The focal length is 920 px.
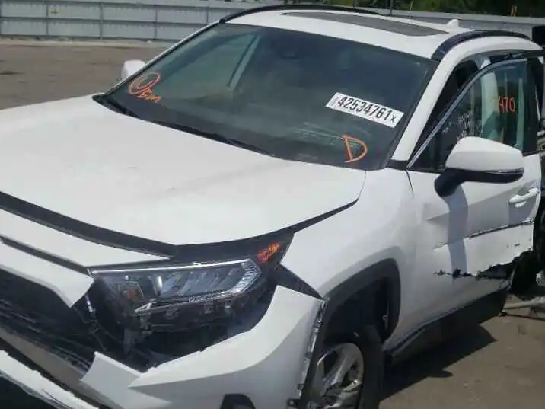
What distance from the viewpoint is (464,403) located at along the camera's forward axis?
486 cm

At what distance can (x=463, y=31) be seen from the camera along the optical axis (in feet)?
17.0

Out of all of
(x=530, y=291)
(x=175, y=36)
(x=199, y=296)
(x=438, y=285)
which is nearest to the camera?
(x=199, y=296)

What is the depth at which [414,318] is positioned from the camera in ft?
14.3

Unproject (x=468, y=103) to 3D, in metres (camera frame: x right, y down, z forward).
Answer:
(1.00, -0.51, 4.79)

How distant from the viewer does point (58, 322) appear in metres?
3.28

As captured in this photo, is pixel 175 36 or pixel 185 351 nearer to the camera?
pixel 185 351

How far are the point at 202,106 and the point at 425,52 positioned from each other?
3.74 feet

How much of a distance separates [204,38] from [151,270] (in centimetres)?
246

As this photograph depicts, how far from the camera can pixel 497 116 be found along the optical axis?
17.1 ft

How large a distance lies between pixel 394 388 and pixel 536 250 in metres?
2.08

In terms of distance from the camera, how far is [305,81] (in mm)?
4655

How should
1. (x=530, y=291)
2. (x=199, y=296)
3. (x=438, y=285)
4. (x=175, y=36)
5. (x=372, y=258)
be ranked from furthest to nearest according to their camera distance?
1. (x=175, y=36)
2. (x=530, y=291)
3. (x=438, y=285)
4. (x=372, y=258)
5. (x=199, y=296)

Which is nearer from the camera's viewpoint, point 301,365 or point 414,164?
point 301,365

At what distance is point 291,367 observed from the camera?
10.7ft

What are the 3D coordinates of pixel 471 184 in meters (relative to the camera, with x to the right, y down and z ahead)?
(0.98, -0.09, 4.61)

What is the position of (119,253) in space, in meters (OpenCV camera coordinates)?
(-0.53, 0.17, 3.16)

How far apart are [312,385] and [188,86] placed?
6.53 ft

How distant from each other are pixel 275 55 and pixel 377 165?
112 cm

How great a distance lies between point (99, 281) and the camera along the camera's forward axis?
3.12 meters

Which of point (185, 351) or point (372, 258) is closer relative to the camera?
point (185, 351)

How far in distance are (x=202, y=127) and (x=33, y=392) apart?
1.63 m

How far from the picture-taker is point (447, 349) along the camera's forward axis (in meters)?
5.62
